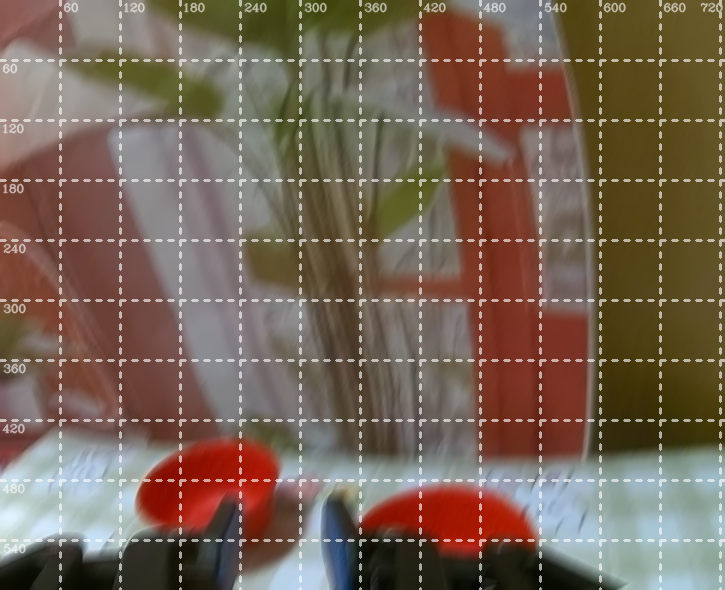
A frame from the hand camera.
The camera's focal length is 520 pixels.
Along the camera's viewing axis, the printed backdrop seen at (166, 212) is 18 inches out.
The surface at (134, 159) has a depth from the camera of 18 inches.
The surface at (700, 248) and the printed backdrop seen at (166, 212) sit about 19 inches from each other.
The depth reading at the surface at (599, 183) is 15 inches.
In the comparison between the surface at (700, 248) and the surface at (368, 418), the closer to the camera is the surface at (700, 248).
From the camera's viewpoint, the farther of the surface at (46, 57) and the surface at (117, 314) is the surface at (117, 314).
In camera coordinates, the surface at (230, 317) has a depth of 20 inches.
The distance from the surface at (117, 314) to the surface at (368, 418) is 12 inches.
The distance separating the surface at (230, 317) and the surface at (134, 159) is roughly 7 inches.
